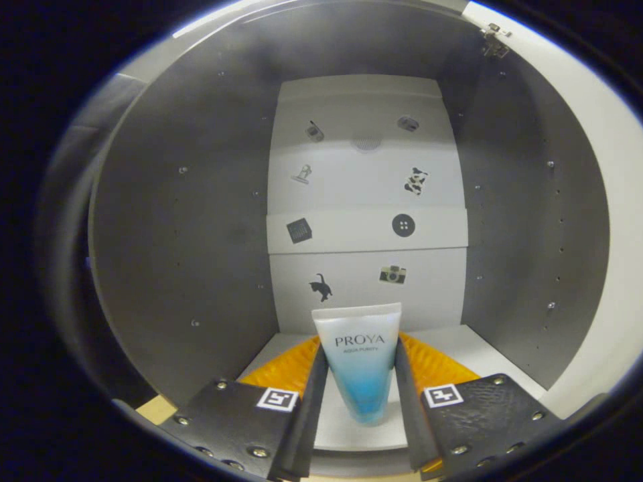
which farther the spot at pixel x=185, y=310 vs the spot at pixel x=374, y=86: The spot at pixel x=374, y=86
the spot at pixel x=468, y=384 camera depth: 2in
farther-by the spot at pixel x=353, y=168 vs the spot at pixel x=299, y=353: 9in
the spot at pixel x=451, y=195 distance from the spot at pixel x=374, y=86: 12in
